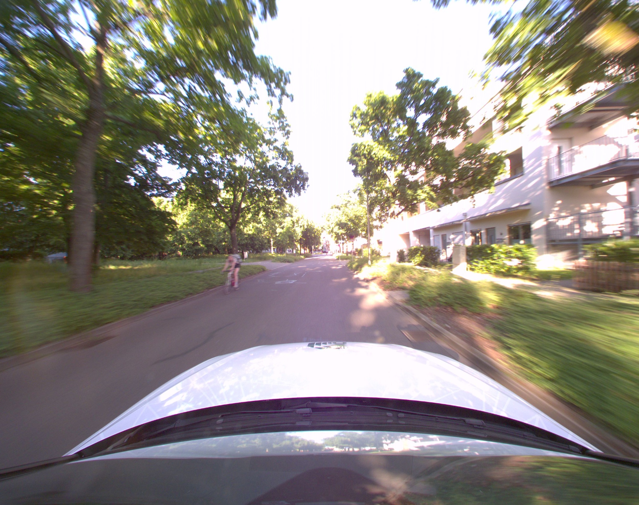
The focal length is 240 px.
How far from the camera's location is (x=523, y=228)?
13.7 metres

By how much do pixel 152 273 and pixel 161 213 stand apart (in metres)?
3.84

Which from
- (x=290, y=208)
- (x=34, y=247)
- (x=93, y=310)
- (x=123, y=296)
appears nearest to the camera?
(x=93, y=310)

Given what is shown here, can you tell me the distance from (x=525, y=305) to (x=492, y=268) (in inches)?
322

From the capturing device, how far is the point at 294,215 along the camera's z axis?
48703mm

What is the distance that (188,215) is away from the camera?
36.0 metres

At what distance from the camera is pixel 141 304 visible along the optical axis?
22.2 feet

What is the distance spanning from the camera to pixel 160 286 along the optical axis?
27.0ft

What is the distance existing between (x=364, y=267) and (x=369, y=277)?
1877 mm

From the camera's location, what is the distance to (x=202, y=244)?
3563 centimetres

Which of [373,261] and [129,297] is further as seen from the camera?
[373,261]

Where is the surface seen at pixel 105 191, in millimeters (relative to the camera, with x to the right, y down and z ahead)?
(-12390, -3316, 13552)

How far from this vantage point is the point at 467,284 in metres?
5.32

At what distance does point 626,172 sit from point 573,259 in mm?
7431

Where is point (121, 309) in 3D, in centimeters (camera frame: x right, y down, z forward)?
(-517, 147, 610)

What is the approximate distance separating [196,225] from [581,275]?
131 ft

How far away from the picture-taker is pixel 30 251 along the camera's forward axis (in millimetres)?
25204

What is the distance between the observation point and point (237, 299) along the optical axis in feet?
27.5

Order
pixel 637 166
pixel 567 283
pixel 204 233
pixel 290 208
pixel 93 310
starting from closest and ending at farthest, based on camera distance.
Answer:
pixel 93 310, pixel 567 283, pixel 637 166, pixel 204 233, pixel 290 208

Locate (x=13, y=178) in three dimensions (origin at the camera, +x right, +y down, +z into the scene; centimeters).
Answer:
(-1445, -334, 1113)

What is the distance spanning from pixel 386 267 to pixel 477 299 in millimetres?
7577

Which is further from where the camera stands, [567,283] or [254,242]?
[254,242]

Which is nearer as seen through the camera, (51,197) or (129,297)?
(129,297)
